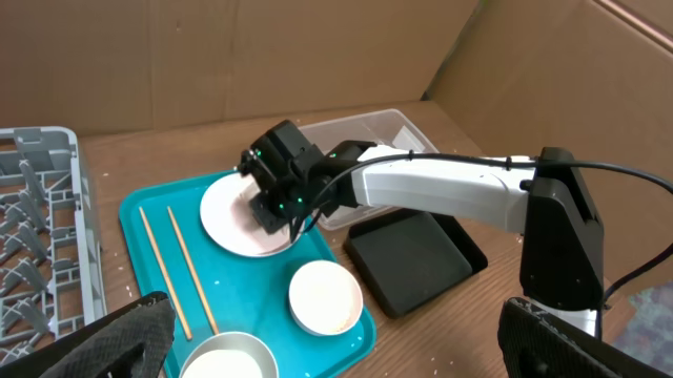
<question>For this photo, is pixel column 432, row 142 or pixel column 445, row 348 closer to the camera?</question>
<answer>pixel column 445, row 348</answer>
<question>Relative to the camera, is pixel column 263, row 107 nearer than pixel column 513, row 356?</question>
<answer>No.</answer>
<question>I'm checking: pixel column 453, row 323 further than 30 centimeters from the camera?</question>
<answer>Yes.</answer>
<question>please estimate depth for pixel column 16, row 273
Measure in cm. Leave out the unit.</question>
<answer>43</answer>
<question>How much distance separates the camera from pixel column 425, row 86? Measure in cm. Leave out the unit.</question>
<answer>108</answer>
